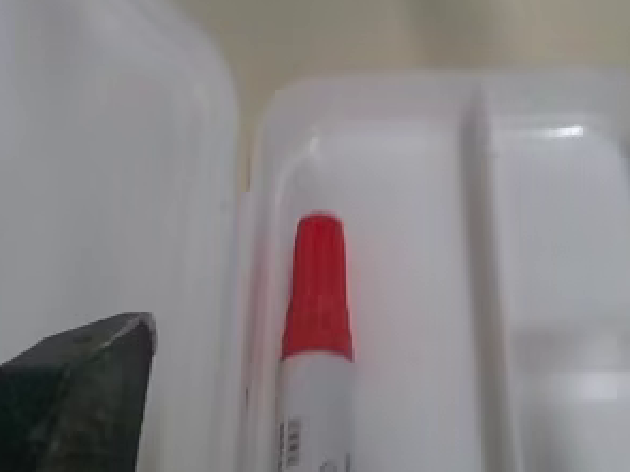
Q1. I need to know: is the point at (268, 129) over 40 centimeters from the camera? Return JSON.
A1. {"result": false}

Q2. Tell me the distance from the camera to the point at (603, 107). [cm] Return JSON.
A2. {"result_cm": 20.4}

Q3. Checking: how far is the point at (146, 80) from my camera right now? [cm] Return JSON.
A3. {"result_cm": 16.8}

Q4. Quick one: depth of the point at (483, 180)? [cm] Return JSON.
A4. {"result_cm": 19.1}

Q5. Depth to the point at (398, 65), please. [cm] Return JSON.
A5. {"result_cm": 21.7}

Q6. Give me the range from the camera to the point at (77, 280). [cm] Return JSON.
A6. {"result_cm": 14.0}

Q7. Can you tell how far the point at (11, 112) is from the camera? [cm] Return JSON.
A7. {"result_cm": 13.7}

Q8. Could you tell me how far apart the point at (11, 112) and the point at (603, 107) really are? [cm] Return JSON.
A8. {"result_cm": 13.7}

